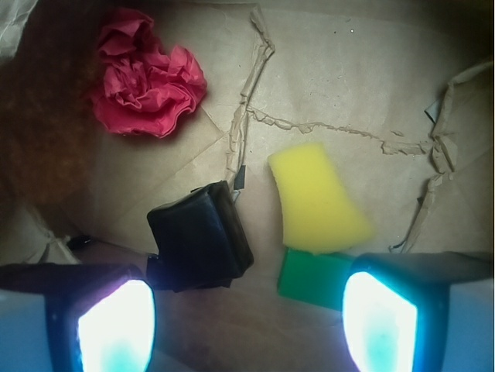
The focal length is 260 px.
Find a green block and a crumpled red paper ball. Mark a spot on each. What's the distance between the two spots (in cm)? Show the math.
Green block: at (316, 280), depth ≈ 13.6 cm
Crumpled red paper ball: at (145, 75), depth ≈ 12.5 cm
Difference in the image plane ≈ 13.8 cm
Depth difference = 13.6 - 12.5 = 1.1 cm
Total distance = sqrt(difference in the image plane^2 + depth difference^2) = sqrt(13.8^2 + 1.1^2) = 13.8 cm
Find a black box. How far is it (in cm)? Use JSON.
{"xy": [199, 236], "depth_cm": 12.7}
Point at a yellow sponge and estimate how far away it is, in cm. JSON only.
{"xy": [317, 198], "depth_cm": 12.3}
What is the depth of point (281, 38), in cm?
14.0
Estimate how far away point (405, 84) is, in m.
0.132
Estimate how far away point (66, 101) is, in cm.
14.0
